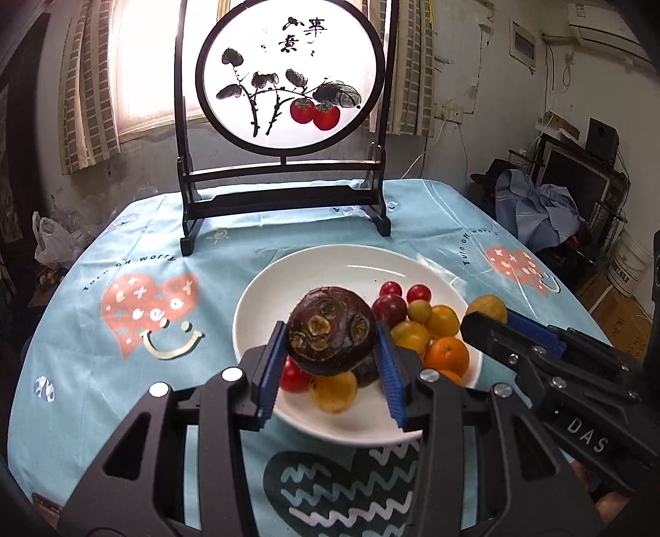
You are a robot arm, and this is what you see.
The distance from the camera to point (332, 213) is 499mm.
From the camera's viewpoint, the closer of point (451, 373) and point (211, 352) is point (451, 373).
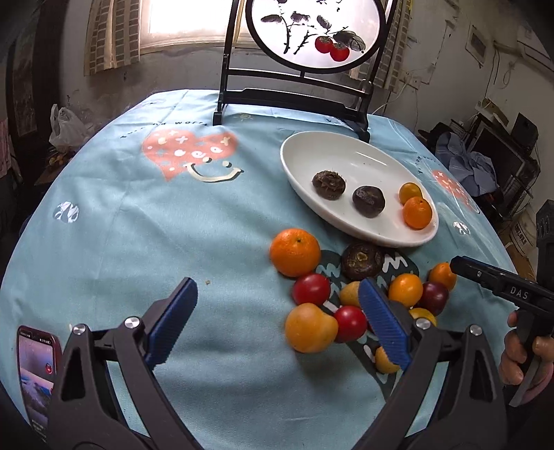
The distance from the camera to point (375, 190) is 257mm.
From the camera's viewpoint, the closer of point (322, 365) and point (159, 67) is point (322, 365).
